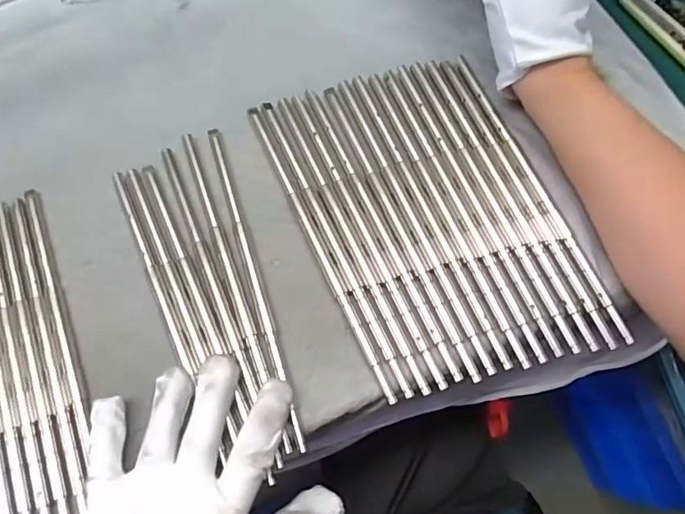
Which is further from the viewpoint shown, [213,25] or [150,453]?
[213,25]

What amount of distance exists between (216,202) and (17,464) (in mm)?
190

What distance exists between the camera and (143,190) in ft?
1.114

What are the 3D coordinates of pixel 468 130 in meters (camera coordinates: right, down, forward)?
(0.083, -0.083, 0.346)

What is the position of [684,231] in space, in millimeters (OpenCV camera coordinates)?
(182, -14, 286)

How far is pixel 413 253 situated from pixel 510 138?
0.101 metres

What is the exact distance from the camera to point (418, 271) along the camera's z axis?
1.045 feet

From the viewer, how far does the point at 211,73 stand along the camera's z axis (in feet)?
1.237

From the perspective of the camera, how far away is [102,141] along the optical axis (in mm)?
359

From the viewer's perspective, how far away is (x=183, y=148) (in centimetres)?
34.8

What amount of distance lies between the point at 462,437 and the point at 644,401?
0.366m

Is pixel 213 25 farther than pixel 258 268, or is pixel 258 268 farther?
pixel 213 25

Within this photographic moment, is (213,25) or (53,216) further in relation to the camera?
(213,25)

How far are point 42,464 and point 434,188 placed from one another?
282 mm

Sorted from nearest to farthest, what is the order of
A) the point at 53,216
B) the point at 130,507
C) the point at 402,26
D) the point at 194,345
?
the point at 130,507 → the point at 194,345 → the point at 53,216 → the point at 402,26

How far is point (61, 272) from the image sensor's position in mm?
327

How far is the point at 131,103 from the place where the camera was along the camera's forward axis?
369mm

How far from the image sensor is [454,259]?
32.0 cm

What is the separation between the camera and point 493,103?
352mm

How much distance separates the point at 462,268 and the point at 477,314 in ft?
0.095

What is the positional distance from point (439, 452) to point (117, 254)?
0.322 metres

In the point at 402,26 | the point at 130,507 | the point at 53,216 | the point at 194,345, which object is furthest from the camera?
the point at 402,26

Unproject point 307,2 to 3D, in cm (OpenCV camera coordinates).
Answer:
(-2.6, -19.0, 38.9)
